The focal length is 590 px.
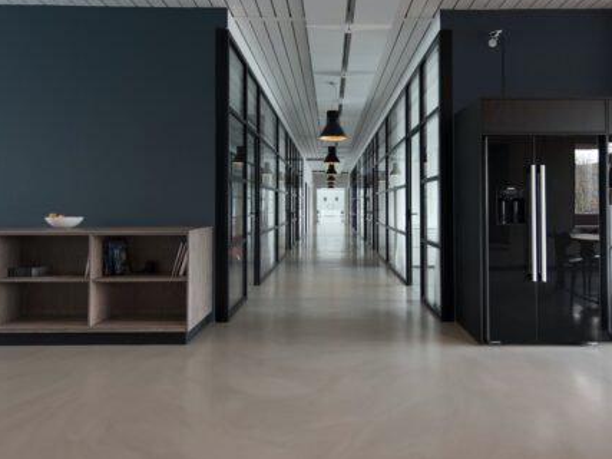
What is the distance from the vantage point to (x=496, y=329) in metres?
5.06

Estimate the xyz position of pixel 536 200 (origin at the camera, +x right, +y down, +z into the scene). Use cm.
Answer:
(194, -25, 492)

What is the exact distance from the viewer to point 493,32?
229 inches

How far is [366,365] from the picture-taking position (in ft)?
14.4

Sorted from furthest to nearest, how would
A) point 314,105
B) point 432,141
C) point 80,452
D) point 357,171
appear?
1. point 357,171
2. point 314,105
3. point 432,141
4. point 80,452

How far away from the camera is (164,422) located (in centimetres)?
321

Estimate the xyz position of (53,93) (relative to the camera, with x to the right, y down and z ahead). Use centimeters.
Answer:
(-249, -134, 577)

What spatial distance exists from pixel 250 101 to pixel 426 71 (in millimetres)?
2265

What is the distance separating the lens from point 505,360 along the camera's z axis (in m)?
4.54

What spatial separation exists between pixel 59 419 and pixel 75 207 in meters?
2.96

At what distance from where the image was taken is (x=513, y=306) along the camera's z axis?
5043 mm

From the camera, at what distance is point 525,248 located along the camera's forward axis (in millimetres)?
4991

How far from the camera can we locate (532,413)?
10.9 ft

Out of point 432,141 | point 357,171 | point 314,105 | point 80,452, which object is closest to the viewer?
point 80,452

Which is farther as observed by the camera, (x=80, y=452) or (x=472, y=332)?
(x=472, y=332)

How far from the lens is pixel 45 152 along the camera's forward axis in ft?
18.9

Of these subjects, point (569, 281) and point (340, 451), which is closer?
point (340, 451)

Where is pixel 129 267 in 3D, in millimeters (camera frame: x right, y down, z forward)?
(-1684, 362, 5589)

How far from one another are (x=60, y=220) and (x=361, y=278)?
5412 mm

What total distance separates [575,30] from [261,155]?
4458 mm

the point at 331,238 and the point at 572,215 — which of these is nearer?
the point at 572,215

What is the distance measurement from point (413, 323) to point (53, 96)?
425 cm

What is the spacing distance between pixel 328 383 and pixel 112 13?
13.9 ft
